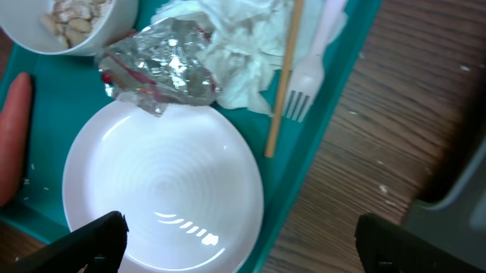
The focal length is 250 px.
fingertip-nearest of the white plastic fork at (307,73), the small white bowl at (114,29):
The white plastic fork.
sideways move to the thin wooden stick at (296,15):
Right: 1.7 in.
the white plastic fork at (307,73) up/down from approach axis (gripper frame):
Up: 1.3 in.
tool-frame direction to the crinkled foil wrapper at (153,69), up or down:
Up.
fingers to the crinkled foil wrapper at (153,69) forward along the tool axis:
4.5 in.
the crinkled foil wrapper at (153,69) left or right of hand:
Left.
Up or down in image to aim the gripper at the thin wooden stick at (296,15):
Up.
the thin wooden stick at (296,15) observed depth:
7.8 in.
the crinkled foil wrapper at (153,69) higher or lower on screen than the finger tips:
Higher.
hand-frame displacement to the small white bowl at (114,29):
Left: 4.3 in, then up: 2.6 in, then forward: 6.1 in.
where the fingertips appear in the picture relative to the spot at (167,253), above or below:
Above.
